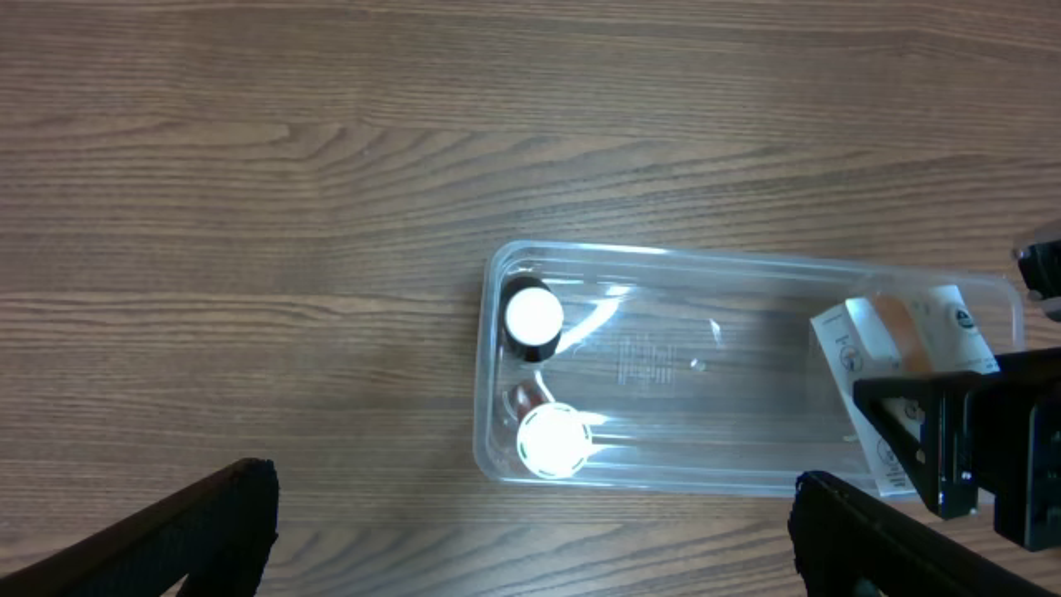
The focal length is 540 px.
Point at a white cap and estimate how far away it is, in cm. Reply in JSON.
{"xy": [554, 438], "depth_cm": 24.2}
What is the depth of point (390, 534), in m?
0.368
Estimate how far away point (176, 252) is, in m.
0.368
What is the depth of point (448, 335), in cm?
38.1
